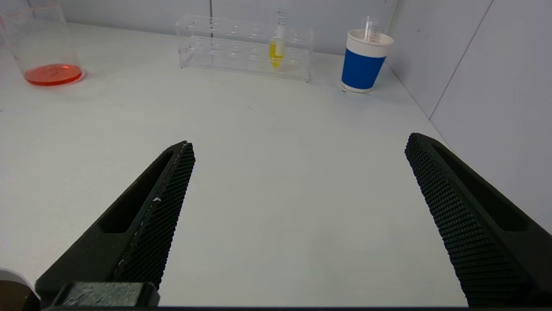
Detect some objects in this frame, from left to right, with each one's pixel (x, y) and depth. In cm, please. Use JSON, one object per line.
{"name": "clear beaker", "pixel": [37, 35], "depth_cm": 36.8}
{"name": "blue paper cup", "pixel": [364, 60], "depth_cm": 46.5}

